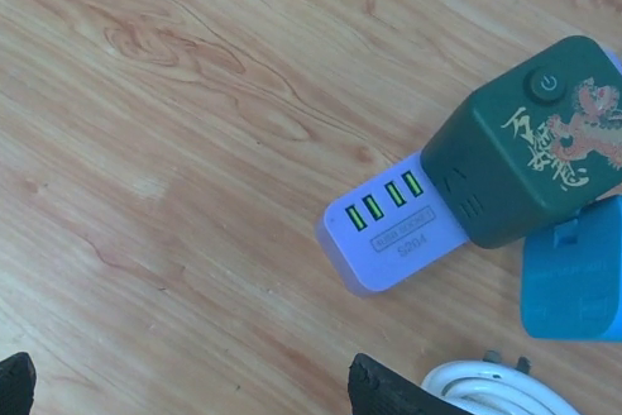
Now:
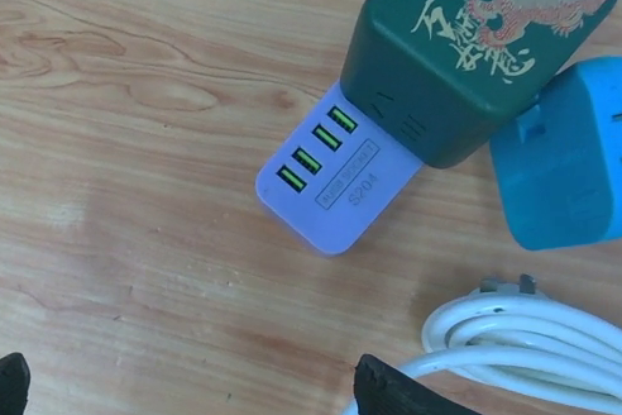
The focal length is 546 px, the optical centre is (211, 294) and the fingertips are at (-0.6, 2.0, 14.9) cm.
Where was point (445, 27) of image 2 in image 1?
[528, 132]
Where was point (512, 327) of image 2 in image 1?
[503, 395]
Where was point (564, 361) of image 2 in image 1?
out of view
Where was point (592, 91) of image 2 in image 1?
out of view
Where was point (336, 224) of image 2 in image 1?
[382, 266]
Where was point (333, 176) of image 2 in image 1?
[391, 226]
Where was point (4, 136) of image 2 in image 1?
[117, 105]
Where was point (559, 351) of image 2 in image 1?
out of view
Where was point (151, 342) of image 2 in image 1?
[185, 319]
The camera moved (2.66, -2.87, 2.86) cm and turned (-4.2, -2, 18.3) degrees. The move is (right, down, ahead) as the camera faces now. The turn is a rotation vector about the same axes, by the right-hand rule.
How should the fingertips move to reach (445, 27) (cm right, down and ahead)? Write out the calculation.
Same point in image 1: (528, 132)
Lens distortion: small
Corrected for the turn = (528, 132) rotated by (4.2, 2, -18.3) degrees = (487, -16)
Disparity in y = -16 - 27 = -43 px
Pixels from centre = -16 - 294 = -310 px
Depth = (focal length × move down - pixels from centre × move ahead) / disparity = (546 × (-2.87) - (-310) × 2.86) / (-43) = (-1567.02 - (-886.6)) / (-43) = -680.42 / (-43) = 15.8 cm
Right of the camera ≈ 6.9 cm
Down from the camera ≈ -7.9 cm
Offset = (right, down, depth) - fingertips = (6.9, -7.9, 15.8) - (-0.6, 2.0, 14.9) = (7.5, -9.9, 0.9) cm
If I closed now, would that point be between the fingertips? no
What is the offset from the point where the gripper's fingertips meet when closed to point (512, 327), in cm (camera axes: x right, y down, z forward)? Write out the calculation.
Same point in image 1: (503, 395)
Lens distortion: small
Corrected for the turn = (503, 395) rotated by (4.2, 2, -18.3) degrees = (537, 255)
Disparity in y = 255 - 327 = -72 px
Pixels from centre = 255 - 294 = -39 px
Depth = (focal length × move down - pixels from centre × move ahead) / disparity = (546 × (-2.87) - (-39) × 2.86) / (-72) = (-1567.02 - (-111.54)) / (-72) = -1455.48 / (-72) = 20.2 cm
Right of the camera = (x - centre x) × depth / focal length = (512 - 211) × 20.2 / 546 = 11.1 cm
Down from the camera = (y - centre y) × depth / focal length = (327 - 294) × 20.2 / 546 = 1.2 cm
Offset = (right, down, depth) - fingertips = (11.1, 1.2, 20.2) - (-0.6, 2.0, 14.9) = (11.7, -0.8, 5.3) cm
If I closed now, would that point be between the fingertips? no
